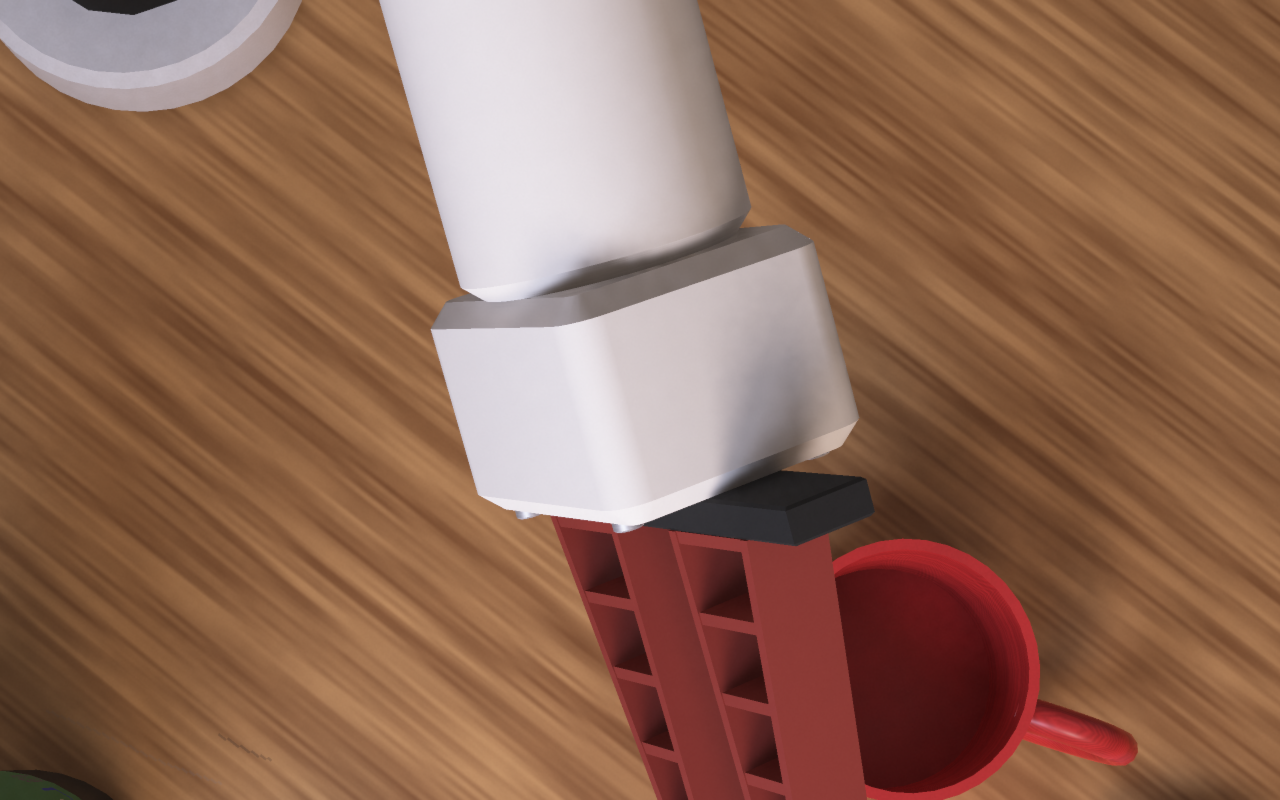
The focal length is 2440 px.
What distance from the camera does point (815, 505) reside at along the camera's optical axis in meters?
0.349

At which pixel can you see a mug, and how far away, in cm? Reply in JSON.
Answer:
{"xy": [947, 674], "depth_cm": 75.1}

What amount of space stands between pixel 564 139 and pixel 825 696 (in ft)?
0.307

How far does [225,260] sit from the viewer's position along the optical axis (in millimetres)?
772

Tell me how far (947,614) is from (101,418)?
271mm

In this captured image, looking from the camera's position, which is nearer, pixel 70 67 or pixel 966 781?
pixel 966 781

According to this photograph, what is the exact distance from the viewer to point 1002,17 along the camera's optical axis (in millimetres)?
784

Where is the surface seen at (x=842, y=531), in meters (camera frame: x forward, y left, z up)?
(0.761, -0.063, -0.041)

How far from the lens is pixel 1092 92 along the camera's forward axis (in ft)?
2.562

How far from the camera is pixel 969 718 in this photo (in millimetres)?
749

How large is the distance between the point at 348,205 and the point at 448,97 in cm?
41.7

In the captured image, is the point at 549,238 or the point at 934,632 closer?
the point at 549,238

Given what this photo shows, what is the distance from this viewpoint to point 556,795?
74.9cm

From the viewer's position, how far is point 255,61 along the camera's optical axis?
2.534 feet

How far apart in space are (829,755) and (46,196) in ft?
1.542

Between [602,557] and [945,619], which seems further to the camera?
[945,619]

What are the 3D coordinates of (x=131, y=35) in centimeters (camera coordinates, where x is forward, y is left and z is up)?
(74.6, 15.6, 11.2)

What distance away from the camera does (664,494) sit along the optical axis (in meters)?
0.359
